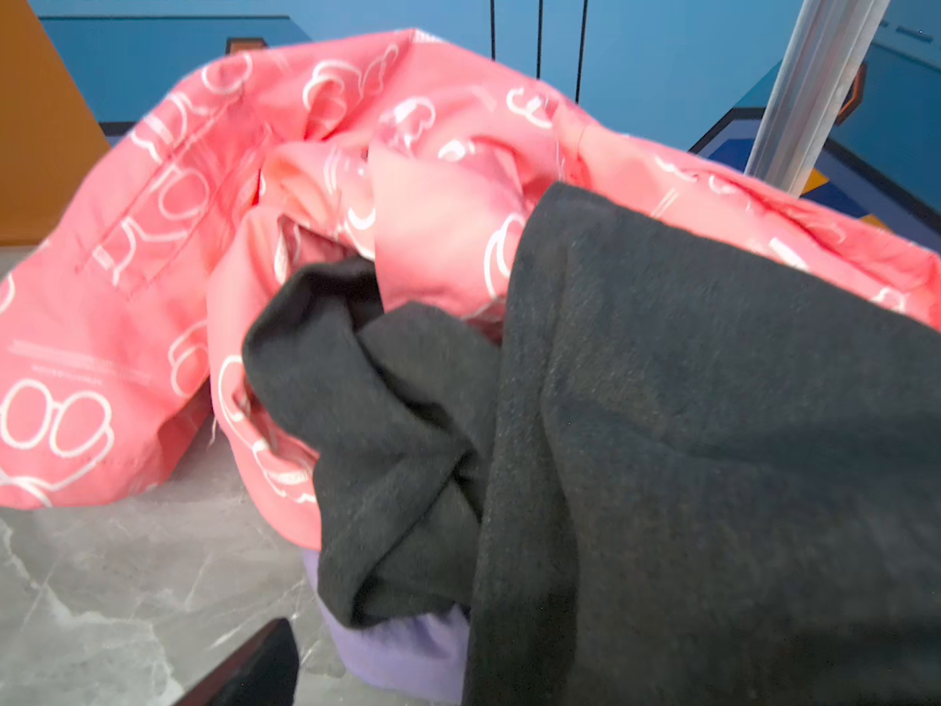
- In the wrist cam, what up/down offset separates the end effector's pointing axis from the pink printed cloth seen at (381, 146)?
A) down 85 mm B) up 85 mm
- B
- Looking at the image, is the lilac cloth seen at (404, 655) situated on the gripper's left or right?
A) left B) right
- A
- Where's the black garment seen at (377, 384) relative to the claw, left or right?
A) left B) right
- A
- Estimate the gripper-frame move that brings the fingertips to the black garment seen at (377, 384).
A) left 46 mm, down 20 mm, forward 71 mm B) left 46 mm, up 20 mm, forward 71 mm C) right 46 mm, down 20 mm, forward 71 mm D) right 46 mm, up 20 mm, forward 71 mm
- B
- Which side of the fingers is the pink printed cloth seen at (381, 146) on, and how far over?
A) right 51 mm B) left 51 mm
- B
